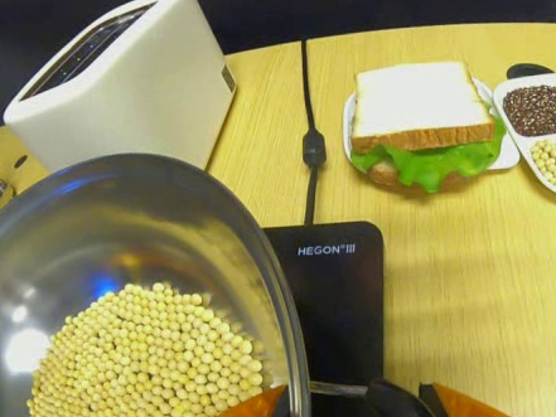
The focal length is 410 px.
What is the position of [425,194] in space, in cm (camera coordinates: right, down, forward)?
(10.5, -1.2, 27.7)

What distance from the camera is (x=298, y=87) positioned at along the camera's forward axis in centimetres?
43.4

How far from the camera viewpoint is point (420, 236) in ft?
0.842

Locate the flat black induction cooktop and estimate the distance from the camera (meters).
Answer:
[335,289], 0.205 meters

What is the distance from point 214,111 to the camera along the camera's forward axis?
0.403 metres

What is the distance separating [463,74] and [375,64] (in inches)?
5.77

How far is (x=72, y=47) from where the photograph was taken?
0.334m

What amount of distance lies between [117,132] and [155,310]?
0.491ft

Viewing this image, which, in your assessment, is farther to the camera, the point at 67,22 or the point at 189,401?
the point at 67,22

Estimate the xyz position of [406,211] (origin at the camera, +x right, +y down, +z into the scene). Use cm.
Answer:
(9.0, 0.2, 27.4)

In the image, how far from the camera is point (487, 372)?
183 mm

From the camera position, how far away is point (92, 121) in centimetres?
26.6

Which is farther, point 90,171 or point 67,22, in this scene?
point 67,22

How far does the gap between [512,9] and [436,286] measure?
1.919 feet

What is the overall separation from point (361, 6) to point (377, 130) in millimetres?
416

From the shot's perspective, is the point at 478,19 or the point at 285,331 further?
the point at 478,19

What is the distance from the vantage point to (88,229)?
0.233 metres

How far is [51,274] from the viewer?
240 millimetres
